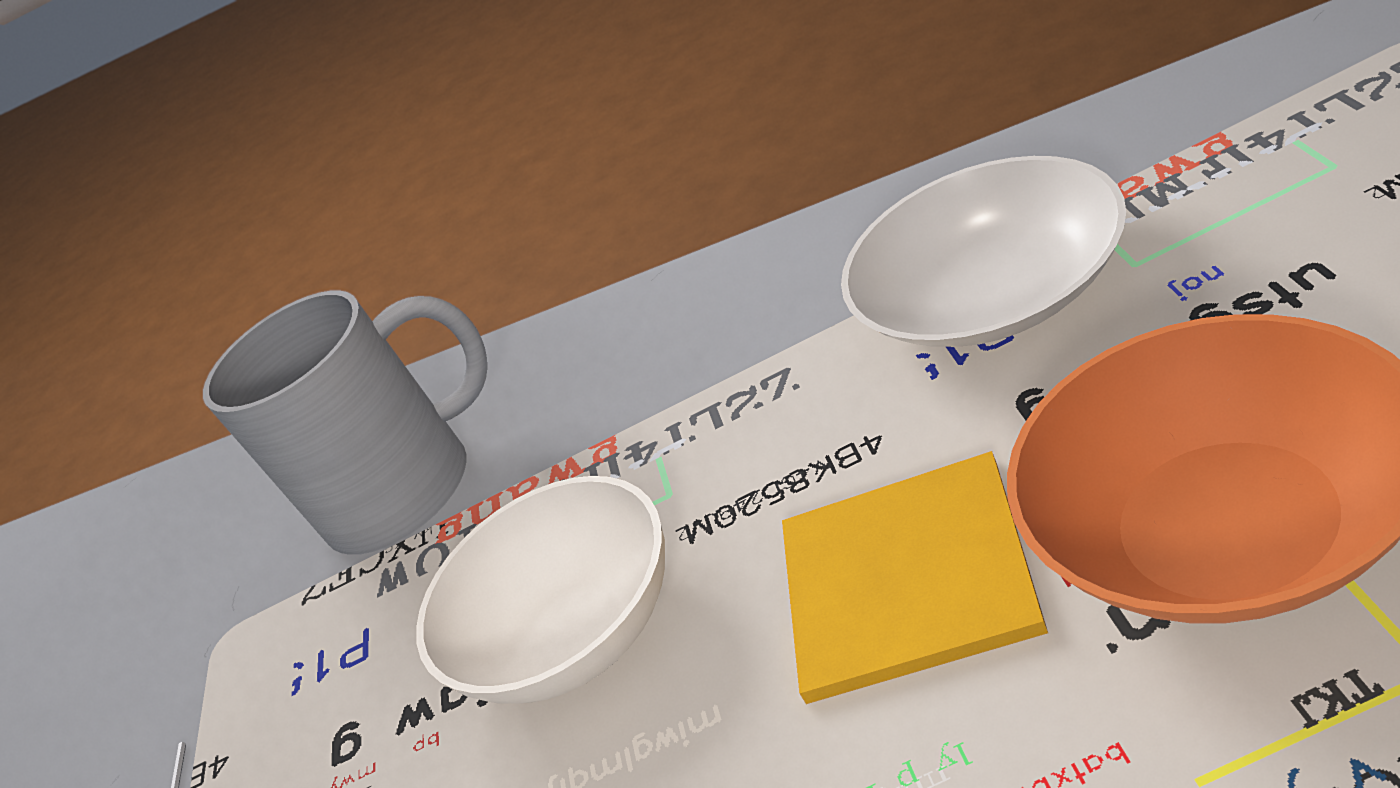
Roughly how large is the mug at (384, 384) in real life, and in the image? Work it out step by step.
True span ≈ 11.2 cm
Endpoints: (274, 481), (465, 314)
Span in the image = sqrt((465 - 274)^2 + (481 - 314)^2) = 254 px
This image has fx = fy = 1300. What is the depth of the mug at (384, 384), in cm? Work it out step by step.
Depth = focal length * true span / span in the image = 1300 * 11.2 / 254 = 57.3 cm
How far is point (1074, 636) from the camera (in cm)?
40.2
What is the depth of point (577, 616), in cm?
49.7
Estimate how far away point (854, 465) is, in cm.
50.1
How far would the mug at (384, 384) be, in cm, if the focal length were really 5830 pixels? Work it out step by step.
Depth = focal length * true span / span in the image = 5830 * 11.2 / 254 = 257.1 cm
